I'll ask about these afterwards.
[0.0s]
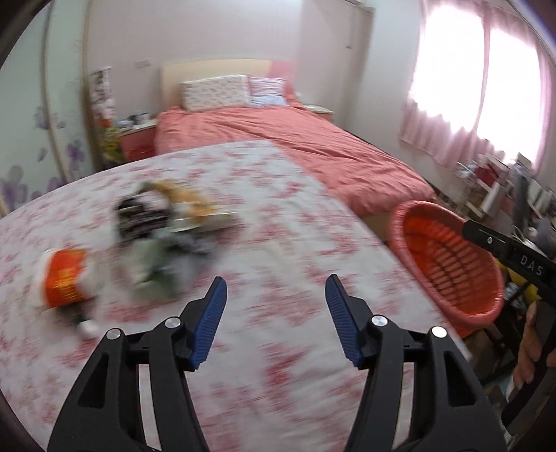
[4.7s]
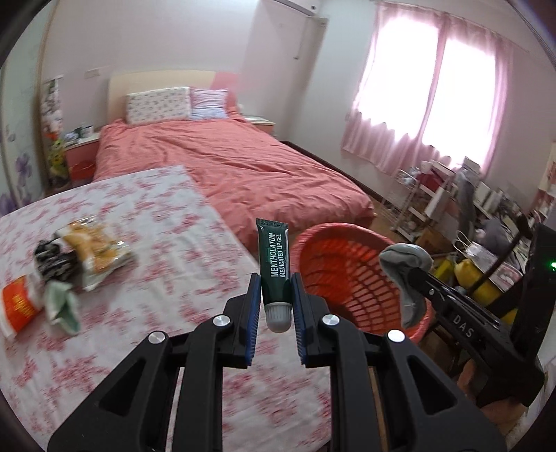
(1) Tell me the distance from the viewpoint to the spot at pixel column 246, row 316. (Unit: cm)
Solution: 8 centimeters.
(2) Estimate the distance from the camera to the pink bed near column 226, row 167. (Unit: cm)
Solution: 114 centimeters.
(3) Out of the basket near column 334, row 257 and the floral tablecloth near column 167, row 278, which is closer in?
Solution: The floral tablecloth.
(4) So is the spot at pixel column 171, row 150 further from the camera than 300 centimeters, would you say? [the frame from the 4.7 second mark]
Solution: No.
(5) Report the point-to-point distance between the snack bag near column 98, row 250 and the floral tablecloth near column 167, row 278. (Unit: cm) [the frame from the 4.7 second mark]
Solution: 10 centimeters.
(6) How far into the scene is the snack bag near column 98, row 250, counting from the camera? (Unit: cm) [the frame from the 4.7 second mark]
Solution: 19 centimeters.
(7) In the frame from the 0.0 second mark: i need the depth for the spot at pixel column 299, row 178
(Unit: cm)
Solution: 37 centimeters.
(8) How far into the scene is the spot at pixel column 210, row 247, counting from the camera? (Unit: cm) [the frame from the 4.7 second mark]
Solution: 30 centimeters.
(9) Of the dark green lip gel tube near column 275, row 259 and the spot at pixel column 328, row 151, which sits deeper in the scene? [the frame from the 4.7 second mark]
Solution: The spot at pixel column 328, row 151.
